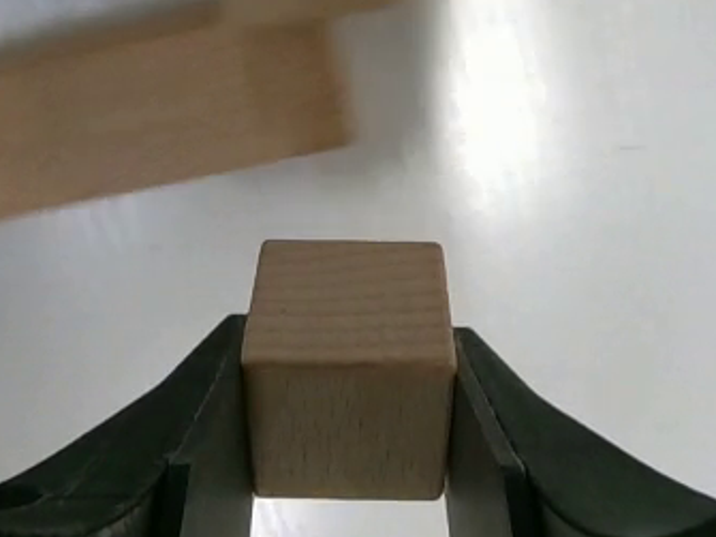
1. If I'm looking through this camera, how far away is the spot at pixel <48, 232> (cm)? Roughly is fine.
19cm.
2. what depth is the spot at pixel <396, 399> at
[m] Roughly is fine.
0.12m.
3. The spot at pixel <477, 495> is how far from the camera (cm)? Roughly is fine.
10cm.
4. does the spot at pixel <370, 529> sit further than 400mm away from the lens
No.
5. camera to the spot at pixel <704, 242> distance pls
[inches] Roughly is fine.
8in.
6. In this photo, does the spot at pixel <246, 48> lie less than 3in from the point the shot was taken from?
No.
